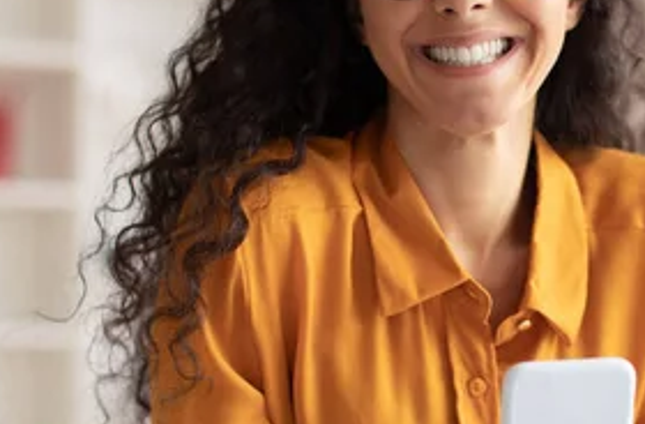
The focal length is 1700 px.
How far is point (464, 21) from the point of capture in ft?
4.63

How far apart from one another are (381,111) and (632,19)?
26cm

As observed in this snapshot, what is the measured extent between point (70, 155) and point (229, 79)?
112 inches

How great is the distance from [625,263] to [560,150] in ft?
0.59

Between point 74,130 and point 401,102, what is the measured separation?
282 cm

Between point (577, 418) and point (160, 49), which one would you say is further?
point (160, 49)

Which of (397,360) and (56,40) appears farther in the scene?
(56,40)

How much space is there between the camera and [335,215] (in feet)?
4.91

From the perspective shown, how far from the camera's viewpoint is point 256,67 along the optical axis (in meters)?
1.58

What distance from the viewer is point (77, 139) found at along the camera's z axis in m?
4.25

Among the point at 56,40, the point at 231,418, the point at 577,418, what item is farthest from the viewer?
the point at 56,40

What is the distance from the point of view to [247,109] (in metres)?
1.57

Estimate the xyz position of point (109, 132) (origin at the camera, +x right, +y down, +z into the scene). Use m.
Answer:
(-0.55, -0.20, 4.40)

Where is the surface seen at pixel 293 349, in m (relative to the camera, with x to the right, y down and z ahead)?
(-0.02, 0.12, 1.45)

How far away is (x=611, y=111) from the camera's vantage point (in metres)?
1.68

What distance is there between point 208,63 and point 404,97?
0.20 m

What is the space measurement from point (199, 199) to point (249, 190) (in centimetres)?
4

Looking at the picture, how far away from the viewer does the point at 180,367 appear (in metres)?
1.39

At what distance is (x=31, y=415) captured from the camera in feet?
14.6

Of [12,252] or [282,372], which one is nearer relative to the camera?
[282,372]

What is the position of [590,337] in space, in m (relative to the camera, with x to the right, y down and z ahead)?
(0.24, 0.11, 1.48)

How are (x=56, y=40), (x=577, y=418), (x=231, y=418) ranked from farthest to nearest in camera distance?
(x=56, y=40), (x=231, y=418), (x=577, y=418)

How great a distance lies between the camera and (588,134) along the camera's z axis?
167 centimetres
